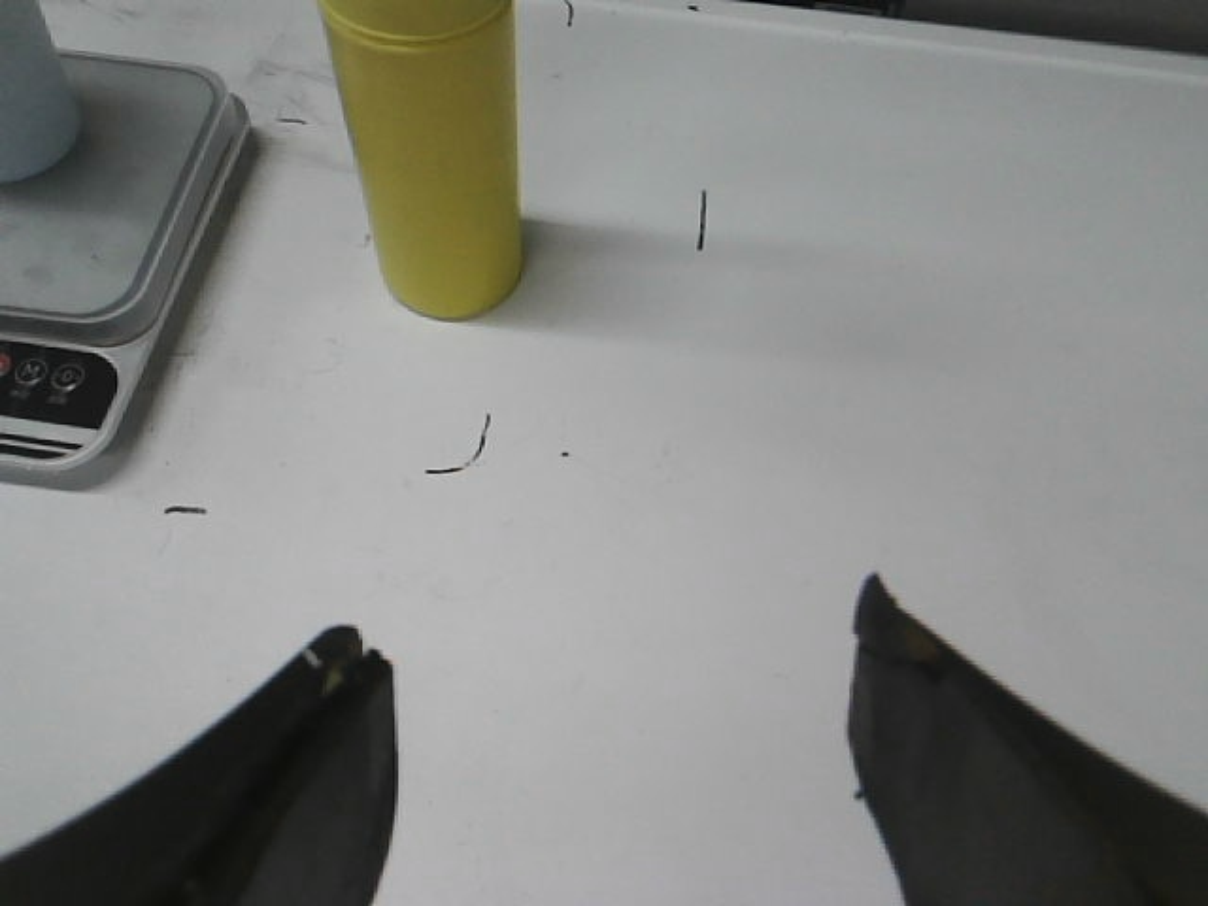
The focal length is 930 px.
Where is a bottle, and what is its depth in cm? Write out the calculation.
Position in the image: (436, 159)
Endpoints: (355, 161), (518, 155)
Apparent size = sqrt((518 - 355)^2 + (161 - 155)^2) = 163 px
Actual size: about 6.0 cm
Depth = focal length * actual size / apparent size = 930 * 6.0 / 163 = 34.2 cm
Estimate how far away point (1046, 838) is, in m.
0.07
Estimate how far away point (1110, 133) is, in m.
0.50
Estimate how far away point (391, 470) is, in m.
0.38
